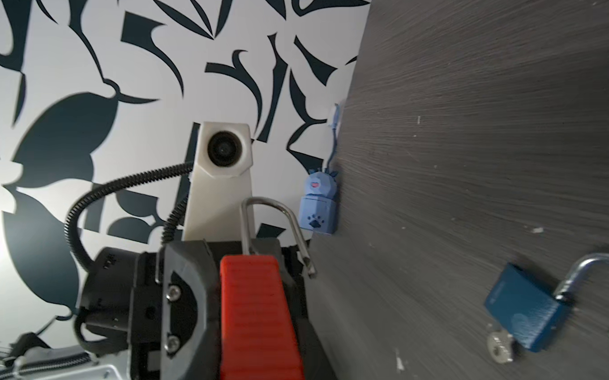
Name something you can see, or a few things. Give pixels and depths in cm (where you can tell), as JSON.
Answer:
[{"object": "key", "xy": [499, 346], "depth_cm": 24.1}, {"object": "red padlock", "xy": [256, 335], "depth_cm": 8.0}, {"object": "shackle", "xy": [269, 202]}, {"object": "open blue padlock", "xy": [522, 312], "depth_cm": 21.8}]

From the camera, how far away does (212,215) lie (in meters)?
0.182

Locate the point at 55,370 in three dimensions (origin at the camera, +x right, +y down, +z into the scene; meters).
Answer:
(-0.261, 0.178, 0.293)

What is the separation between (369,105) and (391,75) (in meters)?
0.062

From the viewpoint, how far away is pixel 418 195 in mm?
353

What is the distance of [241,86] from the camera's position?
0.614 m

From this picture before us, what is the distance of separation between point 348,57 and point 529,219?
519 millimetres

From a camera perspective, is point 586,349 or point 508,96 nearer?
point 586,349

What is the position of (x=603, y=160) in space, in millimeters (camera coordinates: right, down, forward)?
(173, -18, 206)

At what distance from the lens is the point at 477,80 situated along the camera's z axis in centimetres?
30.5

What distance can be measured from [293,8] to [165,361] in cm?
64.7

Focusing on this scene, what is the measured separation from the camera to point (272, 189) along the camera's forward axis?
67.1cm

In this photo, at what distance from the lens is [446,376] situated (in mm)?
277

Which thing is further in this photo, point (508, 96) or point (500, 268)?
point (508, 96)

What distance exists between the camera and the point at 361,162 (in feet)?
1.609

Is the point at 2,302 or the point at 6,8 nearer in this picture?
the point at 6,8

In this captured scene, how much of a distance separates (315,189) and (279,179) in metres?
0.163

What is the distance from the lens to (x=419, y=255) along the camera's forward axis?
33.1 centimetres
